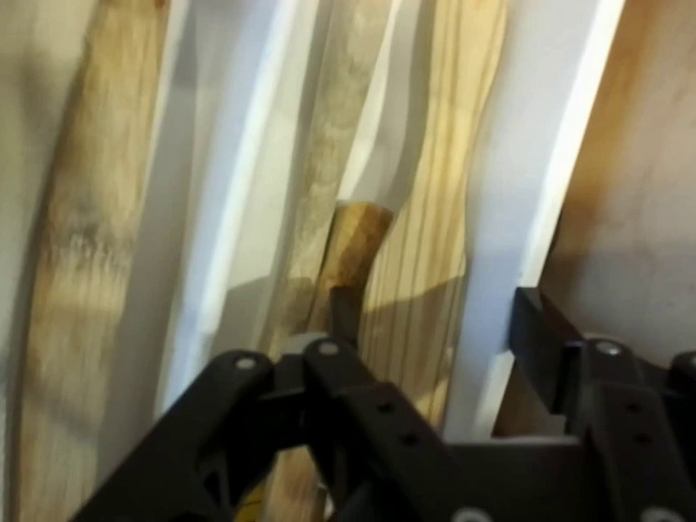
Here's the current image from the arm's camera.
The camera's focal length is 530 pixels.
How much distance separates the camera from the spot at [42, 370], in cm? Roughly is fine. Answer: It's 14cm away.
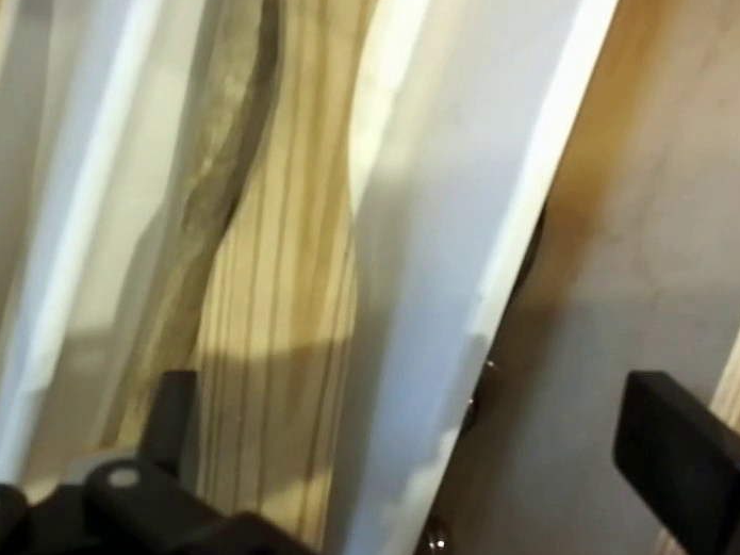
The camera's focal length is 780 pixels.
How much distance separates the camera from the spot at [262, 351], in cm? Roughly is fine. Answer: It's 18cm away.
